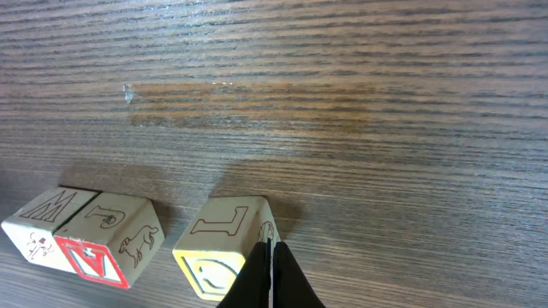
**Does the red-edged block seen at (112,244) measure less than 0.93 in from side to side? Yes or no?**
No

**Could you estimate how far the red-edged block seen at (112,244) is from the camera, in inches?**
4.5

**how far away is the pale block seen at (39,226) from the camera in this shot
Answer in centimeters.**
12.1

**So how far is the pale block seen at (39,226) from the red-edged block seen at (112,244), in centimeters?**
3.8

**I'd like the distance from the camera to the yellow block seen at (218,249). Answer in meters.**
0.094

